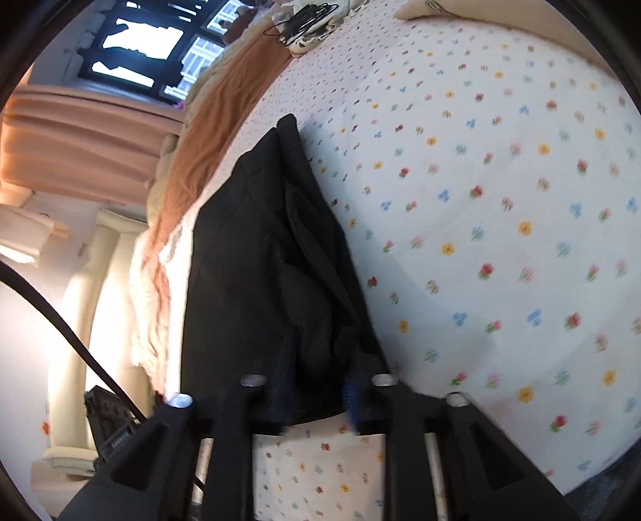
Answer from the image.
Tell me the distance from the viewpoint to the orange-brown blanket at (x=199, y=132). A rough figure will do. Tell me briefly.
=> I'd estimate 689 millimetres.
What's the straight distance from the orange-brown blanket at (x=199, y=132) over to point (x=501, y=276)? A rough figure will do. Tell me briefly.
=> Just about 889 millimetres.
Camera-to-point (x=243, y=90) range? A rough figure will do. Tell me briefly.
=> Maybe 623 millimetres.
